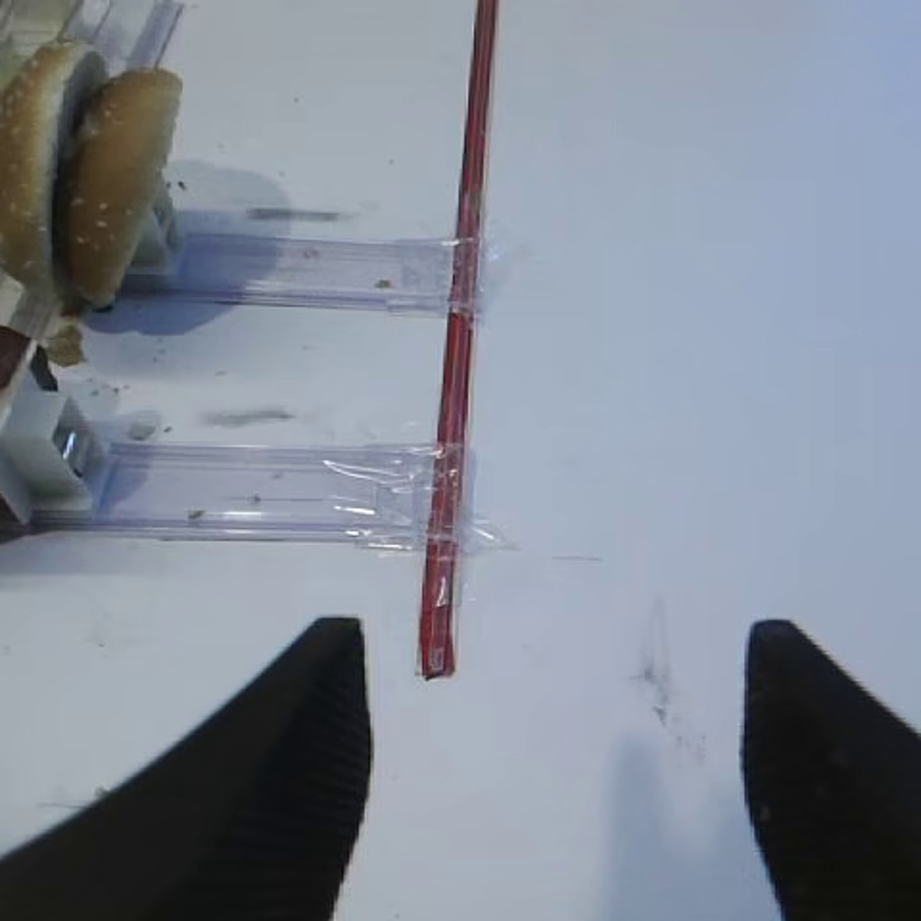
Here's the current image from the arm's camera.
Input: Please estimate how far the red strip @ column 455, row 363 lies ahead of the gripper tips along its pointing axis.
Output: 25.5 cm
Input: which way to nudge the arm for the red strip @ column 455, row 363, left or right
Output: Left
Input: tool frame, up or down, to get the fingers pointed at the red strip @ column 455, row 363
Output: Down
